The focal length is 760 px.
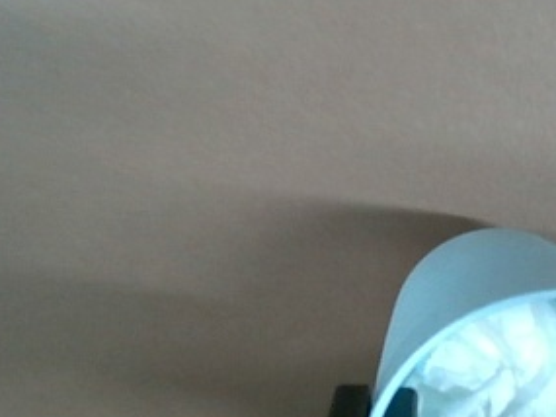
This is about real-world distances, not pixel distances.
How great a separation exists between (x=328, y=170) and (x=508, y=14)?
0.221ft

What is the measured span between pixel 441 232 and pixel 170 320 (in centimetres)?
8.2

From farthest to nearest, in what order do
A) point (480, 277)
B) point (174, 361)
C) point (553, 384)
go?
point (174, 361) → point (553, 384) → point (480, 277)

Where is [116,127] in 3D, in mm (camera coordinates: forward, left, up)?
(218, 43, 22)

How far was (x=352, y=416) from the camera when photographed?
0.492ft

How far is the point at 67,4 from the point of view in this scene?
8.36 inches

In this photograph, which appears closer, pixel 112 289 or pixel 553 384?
pixel 553 384

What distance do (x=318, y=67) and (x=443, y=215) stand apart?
0.182ft

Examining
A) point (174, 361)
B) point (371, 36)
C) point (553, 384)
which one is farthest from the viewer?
point (174, 361)

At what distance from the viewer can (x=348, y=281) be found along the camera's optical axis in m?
0.22

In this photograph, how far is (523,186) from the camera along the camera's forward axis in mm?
212

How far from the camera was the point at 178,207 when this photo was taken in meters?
0.22

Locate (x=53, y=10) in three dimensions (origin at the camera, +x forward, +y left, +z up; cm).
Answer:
(21.3, 5.9, 5.3)

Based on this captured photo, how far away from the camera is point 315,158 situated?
0.706ft

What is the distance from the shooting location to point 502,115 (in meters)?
0.21

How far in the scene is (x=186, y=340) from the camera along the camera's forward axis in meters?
0.23

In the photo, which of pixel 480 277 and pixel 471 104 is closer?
pixel 480 277

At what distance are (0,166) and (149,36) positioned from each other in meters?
0.05

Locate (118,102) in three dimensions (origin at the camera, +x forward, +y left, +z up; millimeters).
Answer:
(216, 43, 29)

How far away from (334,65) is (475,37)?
0.04 metres

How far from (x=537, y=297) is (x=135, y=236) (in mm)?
122

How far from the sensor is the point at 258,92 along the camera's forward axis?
213 mm

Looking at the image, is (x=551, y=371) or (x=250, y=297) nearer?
(x=551, y=371)
